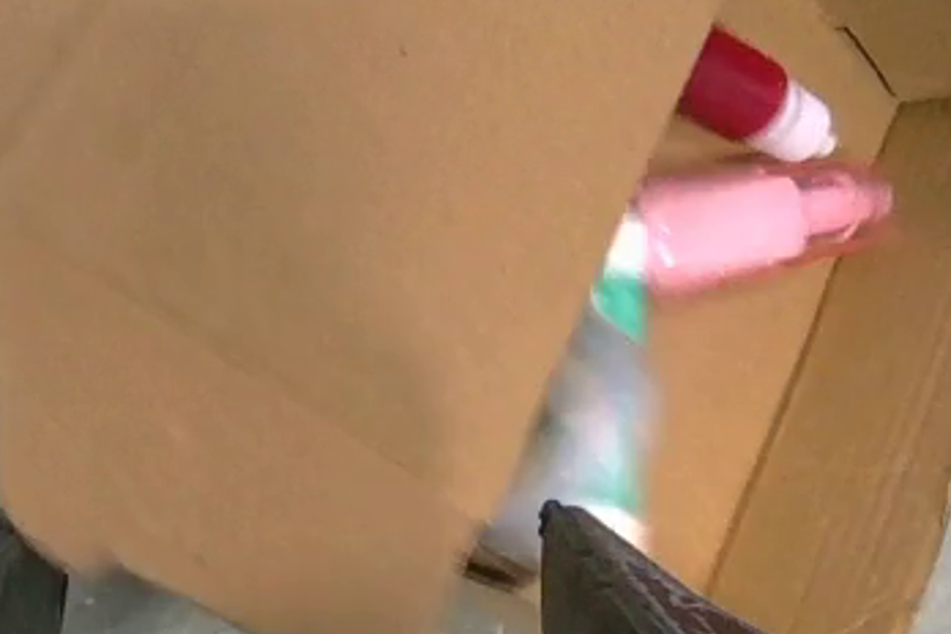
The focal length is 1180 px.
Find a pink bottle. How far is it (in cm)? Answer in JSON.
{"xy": [741, 219], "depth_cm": 25.3}
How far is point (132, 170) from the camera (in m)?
0.141
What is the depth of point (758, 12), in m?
0.280
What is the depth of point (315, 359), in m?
0.147
